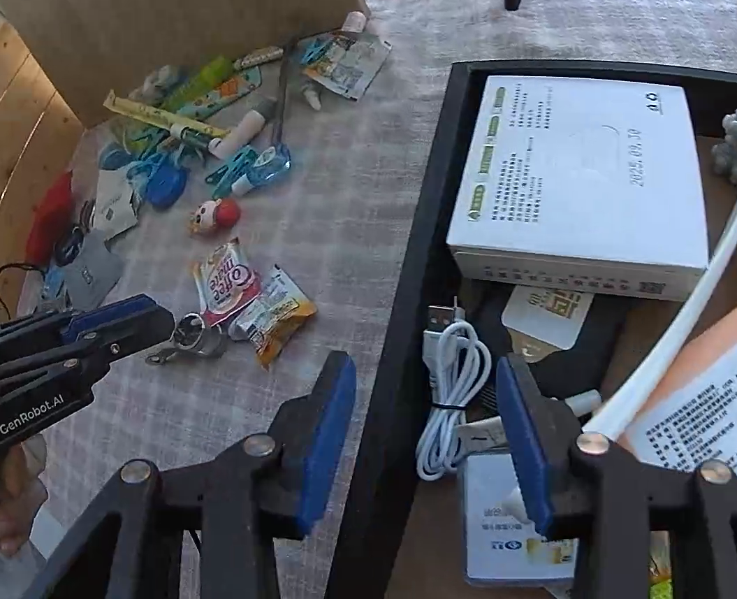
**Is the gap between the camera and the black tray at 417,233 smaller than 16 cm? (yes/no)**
No

